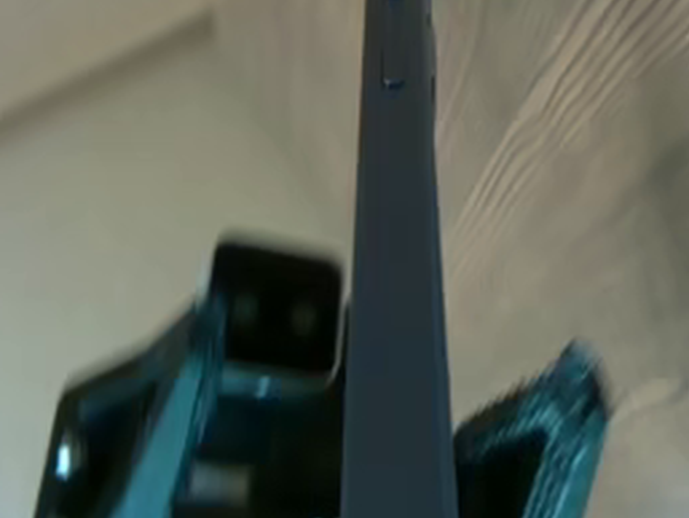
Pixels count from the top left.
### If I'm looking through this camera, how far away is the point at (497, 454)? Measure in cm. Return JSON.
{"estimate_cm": 21.4}

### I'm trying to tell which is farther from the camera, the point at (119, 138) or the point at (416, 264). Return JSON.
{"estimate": "point at (119, 138)"}

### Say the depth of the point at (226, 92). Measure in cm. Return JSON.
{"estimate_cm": 101.4}

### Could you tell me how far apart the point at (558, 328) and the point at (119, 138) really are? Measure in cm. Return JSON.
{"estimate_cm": 59.8}

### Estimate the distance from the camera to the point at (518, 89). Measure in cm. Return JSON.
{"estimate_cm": 44.5}

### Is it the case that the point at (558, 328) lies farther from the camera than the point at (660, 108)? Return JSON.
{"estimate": true}

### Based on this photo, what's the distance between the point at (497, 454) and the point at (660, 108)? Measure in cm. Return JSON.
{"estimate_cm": 19.5}

